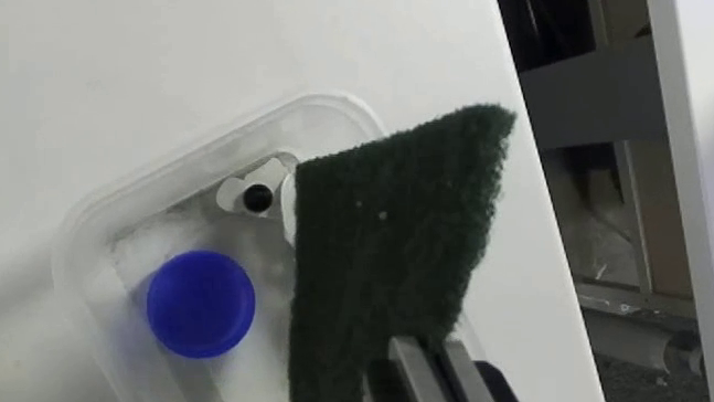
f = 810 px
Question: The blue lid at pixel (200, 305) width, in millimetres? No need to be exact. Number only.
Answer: 38

